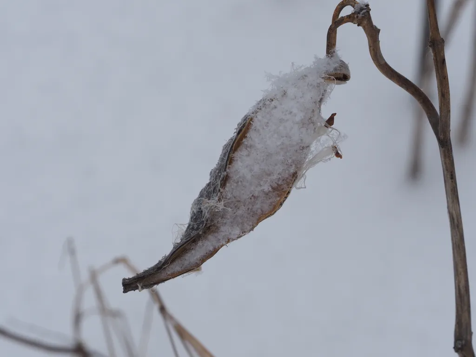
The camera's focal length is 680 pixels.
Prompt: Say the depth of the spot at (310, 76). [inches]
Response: 8.2 in.

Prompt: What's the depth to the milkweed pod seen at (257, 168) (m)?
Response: 0.208 m.

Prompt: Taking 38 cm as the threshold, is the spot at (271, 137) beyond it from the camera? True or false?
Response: False.

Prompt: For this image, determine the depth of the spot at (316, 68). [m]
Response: 0.209 m.

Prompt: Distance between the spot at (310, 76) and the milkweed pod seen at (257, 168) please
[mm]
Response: 33 mm.

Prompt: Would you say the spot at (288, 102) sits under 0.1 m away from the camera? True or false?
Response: False.

